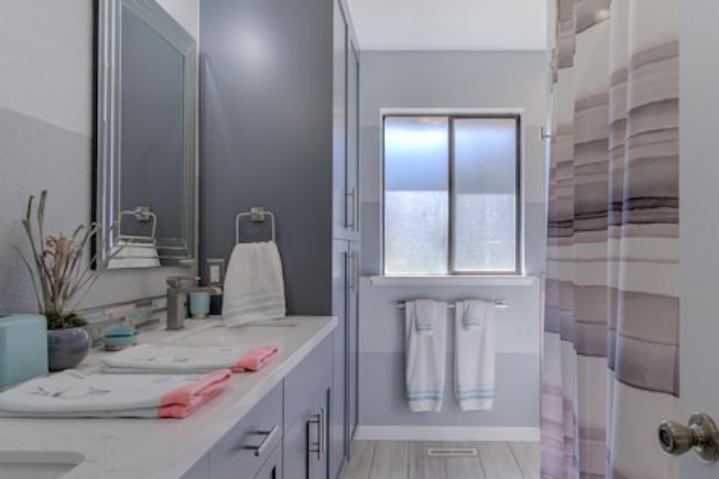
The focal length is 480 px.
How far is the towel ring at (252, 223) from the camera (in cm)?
195.9
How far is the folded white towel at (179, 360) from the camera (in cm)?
106.1
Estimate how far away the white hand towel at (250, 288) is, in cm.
182.4
